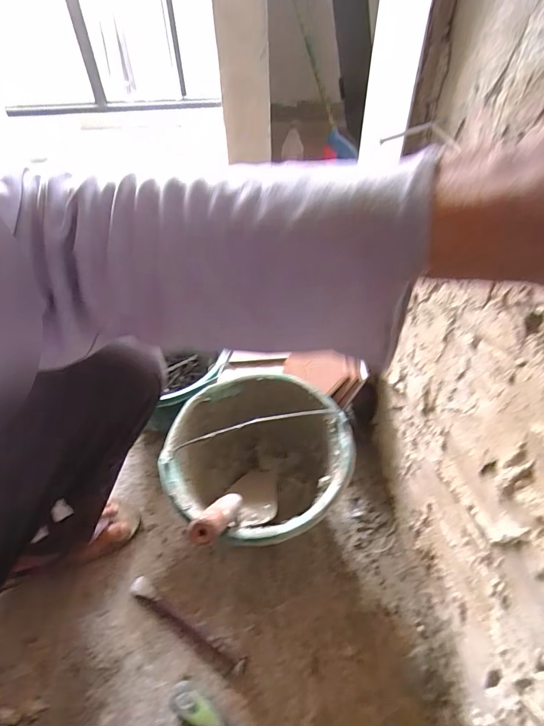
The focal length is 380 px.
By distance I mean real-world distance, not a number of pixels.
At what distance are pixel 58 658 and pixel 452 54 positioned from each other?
2.875 feet

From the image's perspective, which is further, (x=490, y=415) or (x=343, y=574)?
(x=343, y=574)

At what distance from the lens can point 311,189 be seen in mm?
161

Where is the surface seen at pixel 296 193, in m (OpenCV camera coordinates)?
(0.011, -0.073, 0.165)

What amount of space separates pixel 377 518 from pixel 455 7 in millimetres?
673

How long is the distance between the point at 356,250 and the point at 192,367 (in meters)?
0.69

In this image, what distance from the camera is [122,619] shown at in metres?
0.56

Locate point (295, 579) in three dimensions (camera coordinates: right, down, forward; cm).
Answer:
(3.6, 33.3, 58.8)

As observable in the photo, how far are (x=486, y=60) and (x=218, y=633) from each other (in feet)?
2.39

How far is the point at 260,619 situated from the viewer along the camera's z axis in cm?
55.4

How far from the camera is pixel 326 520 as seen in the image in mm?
651

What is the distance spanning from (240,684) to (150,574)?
0.661ft

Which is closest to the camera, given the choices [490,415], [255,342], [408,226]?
[408,226]

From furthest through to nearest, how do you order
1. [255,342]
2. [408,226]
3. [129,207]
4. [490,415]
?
[490,415] > [255,342] > [129,207] > [408,226]

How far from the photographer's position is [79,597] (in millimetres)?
585

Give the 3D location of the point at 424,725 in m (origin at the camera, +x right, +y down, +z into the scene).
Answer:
(0.188, 0.447, 0.472)

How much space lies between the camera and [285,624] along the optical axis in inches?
21.63

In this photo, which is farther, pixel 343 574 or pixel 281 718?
pixel 343 574

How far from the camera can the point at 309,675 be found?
0.51m

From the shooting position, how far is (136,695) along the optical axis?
501 millimetres

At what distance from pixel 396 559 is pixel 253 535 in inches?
10.91

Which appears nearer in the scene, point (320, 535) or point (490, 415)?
point (490, 415)

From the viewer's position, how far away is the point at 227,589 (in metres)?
0.58
